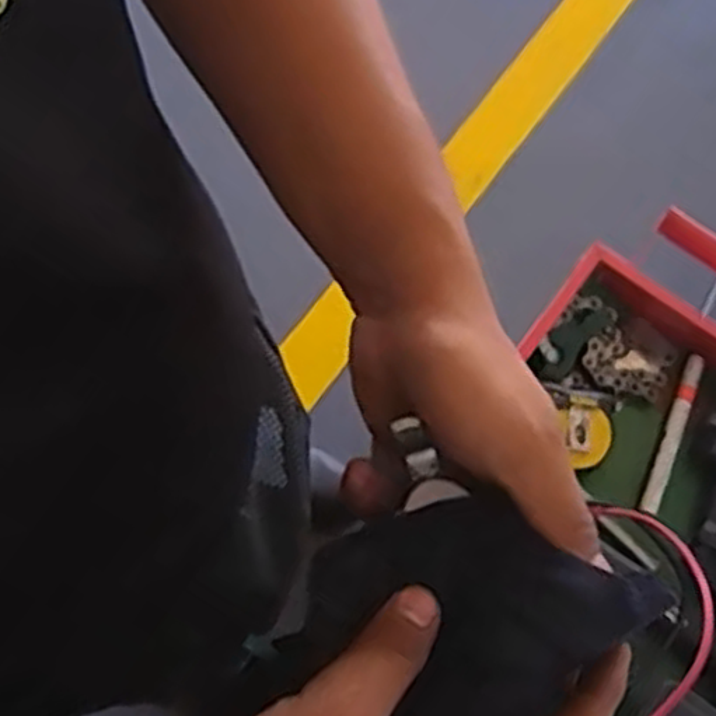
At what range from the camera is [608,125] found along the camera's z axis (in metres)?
1.857

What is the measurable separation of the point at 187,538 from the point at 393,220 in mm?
251

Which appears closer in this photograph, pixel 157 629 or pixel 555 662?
pixel 555 662

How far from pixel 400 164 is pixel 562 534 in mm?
145

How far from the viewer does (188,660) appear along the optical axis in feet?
1.868

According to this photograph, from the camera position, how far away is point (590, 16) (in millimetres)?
1875

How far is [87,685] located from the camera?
0.541 meters

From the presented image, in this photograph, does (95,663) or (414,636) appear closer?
(414,636)

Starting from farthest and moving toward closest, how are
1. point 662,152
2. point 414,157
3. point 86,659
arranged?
point 662,152 → point 86,659 → point 414,157

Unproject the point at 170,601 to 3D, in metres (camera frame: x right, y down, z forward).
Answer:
(-0.107, 0.140, 0.545)

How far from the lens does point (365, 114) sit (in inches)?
13.88

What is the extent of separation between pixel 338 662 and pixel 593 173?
1.694 m

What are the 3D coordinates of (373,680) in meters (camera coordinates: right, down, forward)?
(0.005, 0.105, 0.305)

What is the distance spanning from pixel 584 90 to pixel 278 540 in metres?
1.533

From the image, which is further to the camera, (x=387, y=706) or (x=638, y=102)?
(x=638, y=102)

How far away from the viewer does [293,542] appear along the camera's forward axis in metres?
0.587

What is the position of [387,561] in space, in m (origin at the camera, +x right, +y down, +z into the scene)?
(0.011, 0.075, 0.346)

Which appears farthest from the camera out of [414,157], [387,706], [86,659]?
[86,659]

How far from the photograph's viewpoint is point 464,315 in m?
0.338

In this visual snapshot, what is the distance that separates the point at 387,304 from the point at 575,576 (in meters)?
0.120

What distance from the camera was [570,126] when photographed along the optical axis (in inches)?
74.37

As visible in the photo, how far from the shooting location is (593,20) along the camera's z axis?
1.873 metres

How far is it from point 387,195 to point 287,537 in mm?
297
